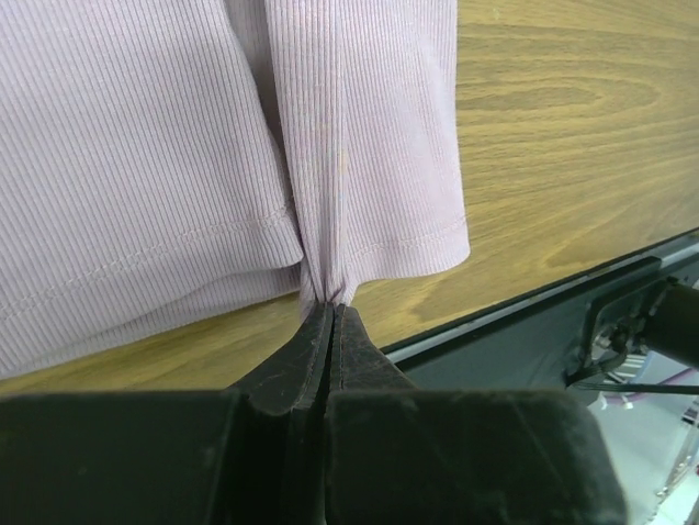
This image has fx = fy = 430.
(1) How far back from the lens is the spot at x=98, y=58?
Solution: 11.0 centimeters
(2) Compute the depth of the spot at x=109, y=249 in camera coordinates.
Solution: 12.4 centimeters
(3) Looking at this photo, is the spot at x=641, y=77 farther from the camera than the spot at x=458, y=215? True or false?
Solution: true
(4) Compute the depth of the spot at x=557, y=69 in camera coordinates.
Solution: 20.7 centimeters
